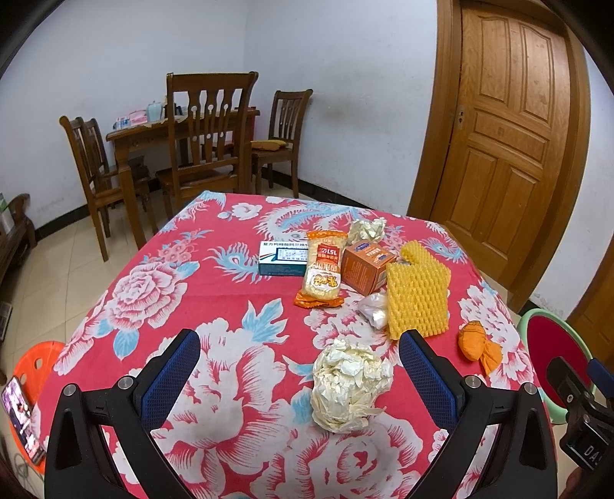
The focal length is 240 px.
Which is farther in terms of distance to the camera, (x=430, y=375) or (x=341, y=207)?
(x=341, y=207)

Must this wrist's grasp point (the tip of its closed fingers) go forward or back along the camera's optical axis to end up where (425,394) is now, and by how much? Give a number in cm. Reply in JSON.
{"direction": "back", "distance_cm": 5.5}

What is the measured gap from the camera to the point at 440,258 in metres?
0.357

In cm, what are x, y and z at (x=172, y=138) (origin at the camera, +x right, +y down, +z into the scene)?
(-54.0, -52.0, 78.4)

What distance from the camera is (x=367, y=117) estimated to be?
4.321 ft

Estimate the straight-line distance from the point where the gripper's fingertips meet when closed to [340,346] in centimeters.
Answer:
5.0

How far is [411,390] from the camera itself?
0.570 feet

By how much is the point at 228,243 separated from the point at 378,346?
0.812 ft

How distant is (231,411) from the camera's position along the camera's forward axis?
0.500ft

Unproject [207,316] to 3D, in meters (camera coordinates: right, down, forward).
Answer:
(-0.097, 0.056, 0.227)

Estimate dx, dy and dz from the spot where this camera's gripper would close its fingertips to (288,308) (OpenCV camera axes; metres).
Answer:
(-0.014, 0.014, 0.118)

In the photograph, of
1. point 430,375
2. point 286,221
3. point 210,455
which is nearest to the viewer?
point 430,375

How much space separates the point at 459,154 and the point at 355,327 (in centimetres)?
157.0

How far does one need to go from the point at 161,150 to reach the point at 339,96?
66.65 inches

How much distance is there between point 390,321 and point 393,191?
1421 mm

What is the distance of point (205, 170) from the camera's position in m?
1.028

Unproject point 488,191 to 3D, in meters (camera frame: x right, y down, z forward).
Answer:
(1.196, -0.454, 1.117)

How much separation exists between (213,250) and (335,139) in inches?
62.24

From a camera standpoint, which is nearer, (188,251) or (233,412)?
(233,412)

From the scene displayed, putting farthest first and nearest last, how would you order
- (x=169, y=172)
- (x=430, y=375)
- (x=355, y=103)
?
(x=355, y=103), (x=169, y=172), (x=430, y=375)

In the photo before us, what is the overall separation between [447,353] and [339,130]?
5.522 feet

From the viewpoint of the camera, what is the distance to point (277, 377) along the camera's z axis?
18.2cm

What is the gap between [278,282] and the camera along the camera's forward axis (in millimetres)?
280

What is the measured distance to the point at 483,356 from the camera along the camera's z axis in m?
0.187

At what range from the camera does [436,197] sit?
1.426 meters

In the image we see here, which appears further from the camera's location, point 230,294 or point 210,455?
point 230,294

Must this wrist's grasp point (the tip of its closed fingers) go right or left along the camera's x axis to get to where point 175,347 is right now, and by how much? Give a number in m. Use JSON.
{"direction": "left", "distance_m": 0.052}
